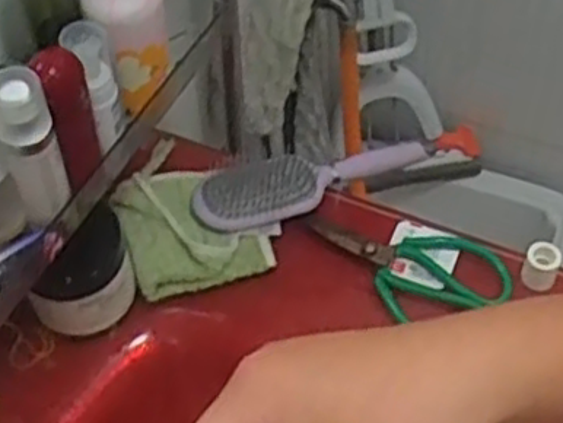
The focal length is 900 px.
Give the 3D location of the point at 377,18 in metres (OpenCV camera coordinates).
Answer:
(0.117, -0.237, 1.106)

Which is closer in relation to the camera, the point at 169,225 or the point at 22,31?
the point at 22,31

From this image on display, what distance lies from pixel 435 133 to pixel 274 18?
0.422 meters

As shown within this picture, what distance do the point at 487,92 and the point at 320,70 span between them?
330mm

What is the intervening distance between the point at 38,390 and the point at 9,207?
19.8 centimetres

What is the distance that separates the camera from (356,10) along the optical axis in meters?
1.103

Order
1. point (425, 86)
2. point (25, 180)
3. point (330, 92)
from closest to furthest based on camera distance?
point (25, 180) → point (330, 92) → point (425, 86)

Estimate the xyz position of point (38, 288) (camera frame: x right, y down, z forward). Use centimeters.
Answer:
(-19.5, 6.1, 72.0)

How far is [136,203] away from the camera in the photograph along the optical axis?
0.833m

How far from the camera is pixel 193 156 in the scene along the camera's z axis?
0.894 meters

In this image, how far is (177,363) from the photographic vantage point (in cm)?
75.4

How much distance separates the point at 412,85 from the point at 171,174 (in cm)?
51.7

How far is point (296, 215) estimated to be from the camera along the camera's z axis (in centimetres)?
83.5

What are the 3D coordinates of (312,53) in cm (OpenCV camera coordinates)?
(3.8, -19.1, 108.7)

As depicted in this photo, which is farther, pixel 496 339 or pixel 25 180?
pixel 25 180

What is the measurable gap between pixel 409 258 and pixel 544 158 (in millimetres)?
641

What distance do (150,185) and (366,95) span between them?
472 millimetres

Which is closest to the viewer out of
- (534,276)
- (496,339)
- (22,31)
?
(496,339)

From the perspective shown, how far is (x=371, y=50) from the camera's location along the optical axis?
1.162m

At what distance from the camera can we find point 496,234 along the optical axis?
1.357 meters

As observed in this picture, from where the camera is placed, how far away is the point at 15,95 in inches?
21.68

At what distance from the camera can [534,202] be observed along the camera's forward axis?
135.6 centimetres

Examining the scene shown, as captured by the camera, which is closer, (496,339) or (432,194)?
(496,339)
